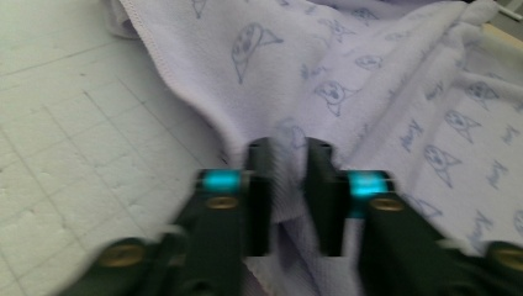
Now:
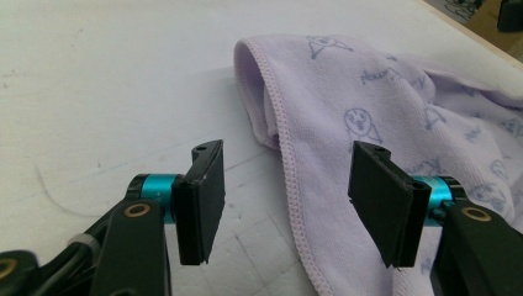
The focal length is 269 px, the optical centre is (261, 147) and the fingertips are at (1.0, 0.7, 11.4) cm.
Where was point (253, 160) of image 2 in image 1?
[105, 46]
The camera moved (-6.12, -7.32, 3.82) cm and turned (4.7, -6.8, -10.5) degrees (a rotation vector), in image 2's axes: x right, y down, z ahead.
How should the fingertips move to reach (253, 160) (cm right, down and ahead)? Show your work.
In image 1: (105, 46)
Lens distortion: small
Without the rotation = (105, 46) rotated by (-4.7, 6.8, 10.5) degrees = (166, 54)
Parallax in y = 54 - 160 = -106 px
Pixels from centre = 54 - 147 = -93 px
Depth = (focal length * move down - pixels from centre * move ahead) / parallax = (269 * (-7.32) - (-93) * 3.82) / (-106) = (-1969.08 - (-355.26)) / (-106) = -1613.82 / (-106) = 15.2 cm
Right of the camera = (x - centre x) * depth / focal length = (253 - 261) * 15.2 / 269 = -0.5 cm
Down from the camera = (y - centre y) * depth / focal length = (160 - 147) * 15.2 / 269 = 0.7 cm
From the fingertips = (right, down, depth) - fingertips = (-0.5, 0.7, 15.2) - (1.0, 0.7, 11.4) = (-1.5, 0.0, 3.8) cm
Would the fingertips close on that exact spot? no
